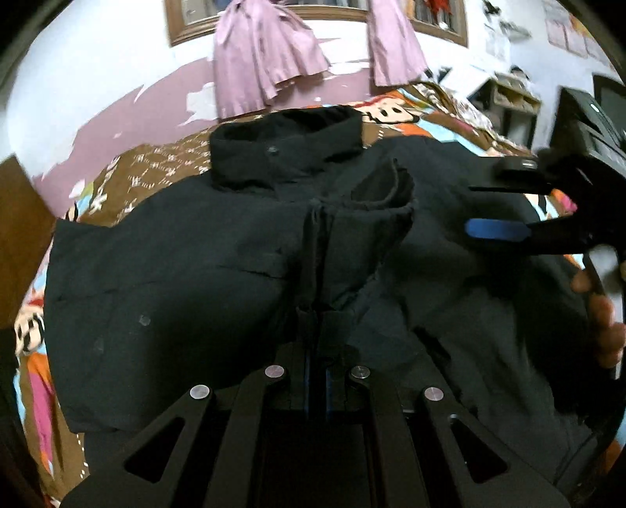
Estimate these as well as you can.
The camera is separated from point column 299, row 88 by 0.845m.
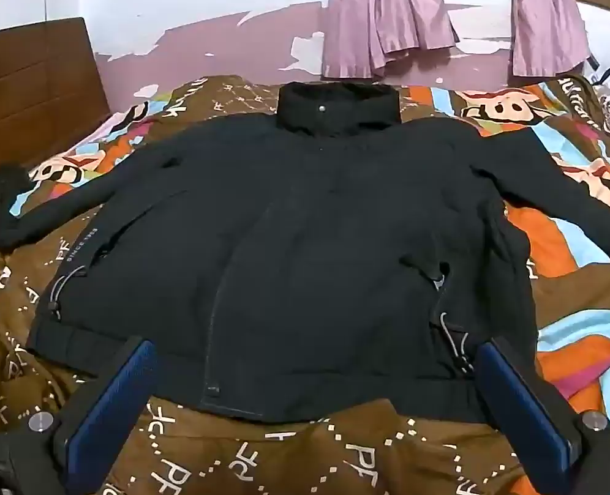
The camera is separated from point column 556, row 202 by 0.453m.
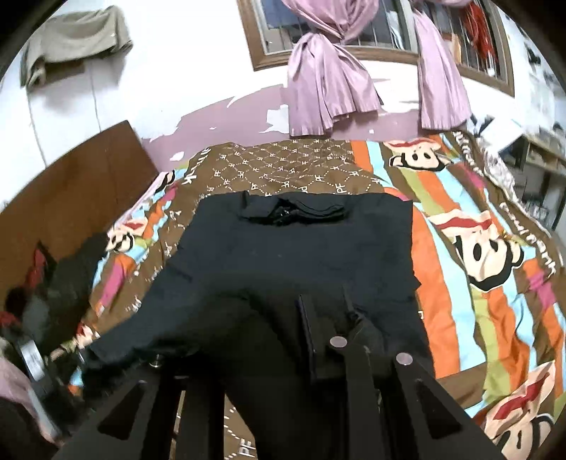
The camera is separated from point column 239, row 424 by 0.251m.
